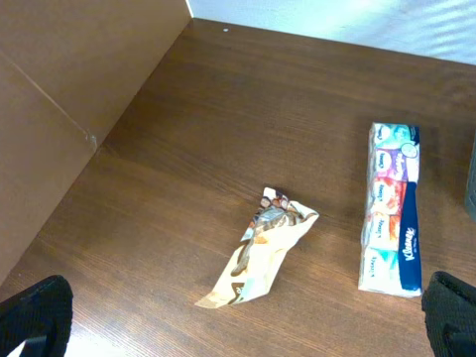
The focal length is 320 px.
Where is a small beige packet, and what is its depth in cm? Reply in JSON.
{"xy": [284, 219], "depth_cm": 48.0}
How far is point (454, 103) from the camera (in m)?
0.598
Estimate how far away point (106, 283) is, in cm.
53.2
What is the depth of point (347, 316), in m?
0.460
